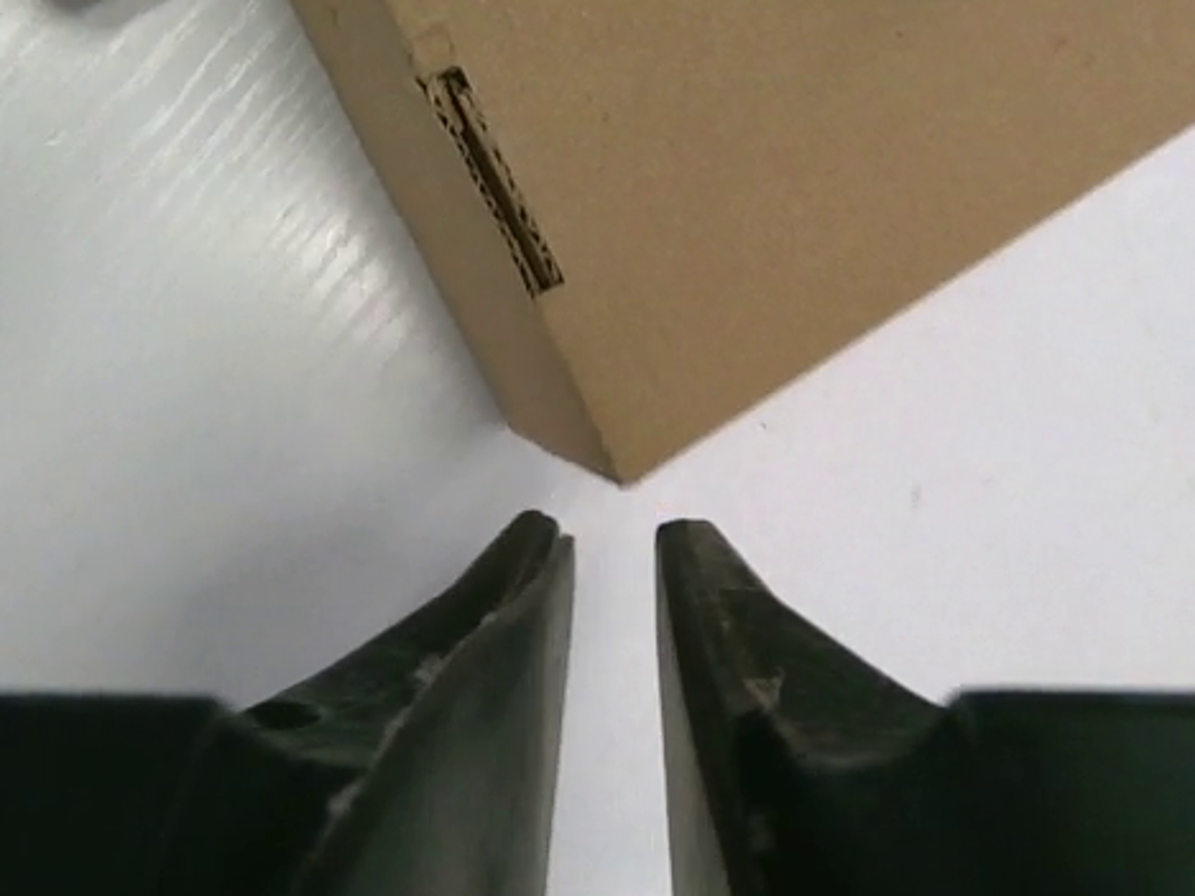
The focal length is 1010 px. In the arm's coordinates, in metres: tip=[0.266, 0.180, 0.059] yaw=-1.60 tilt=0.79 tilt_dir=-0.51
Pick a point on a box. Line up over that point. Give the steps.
Box: pixel (711, 82)
Where the gripper would land: (501, 470)
Offset right in the image ≈ 0.013 m
Offset up in the image ≈ 0.066 m
Image right, in the arm's axes = (cos(yaw), sin(yaw)) = (cos(-1.60), sin(-1.60)) = (-0.029, -1.000)
Image up, in the arm's axes = (-sin(yaw), cos(yaw)) = (1.000, -0.029)
Move = offset right × image right + offset up × image up = 0.013 × (-0.029, -1.000) + 0.066 × (1.000, -0.029) = (0.066, -0.015) m
Goal = tip + move = (0.266, 0.180) + (0.066, -0.015) = (0.332, 0.165) m
Length of the move = √(0.066² + (-0.015)²) = 0.068 m
Lined up before the move (within 0.02 m)? 0.068 ≥ 0.02, so no
